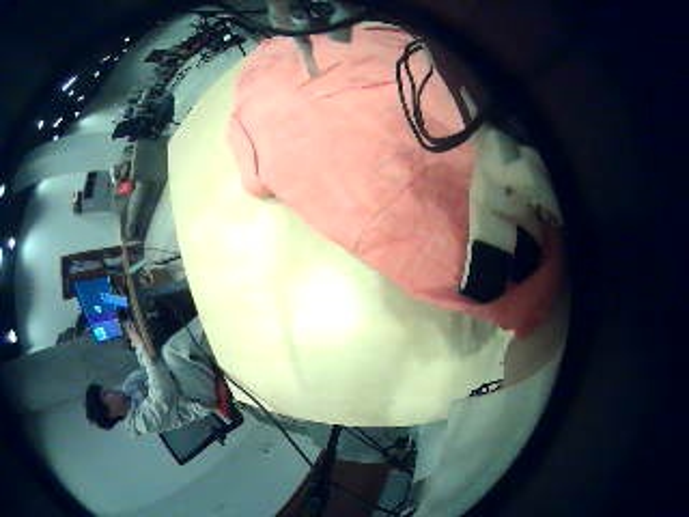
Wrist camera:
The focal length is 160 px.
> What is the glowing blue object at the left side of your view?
A screen
> Given the garment seen at (377, 151) and the point at (173, 408), return the one closer to the camera.
garment seen at (377, 151)
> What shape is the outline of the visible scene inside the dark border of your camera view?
The visible scene has a roughly circular outline.
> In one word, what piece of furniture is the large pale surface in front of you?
Table
> closer to camera: the point at (244, 302) or the point at (216, 427)?
point at (244, 302)
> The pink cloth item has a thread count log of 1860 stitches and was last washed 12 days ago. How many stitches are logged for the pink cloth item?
1860 stitches
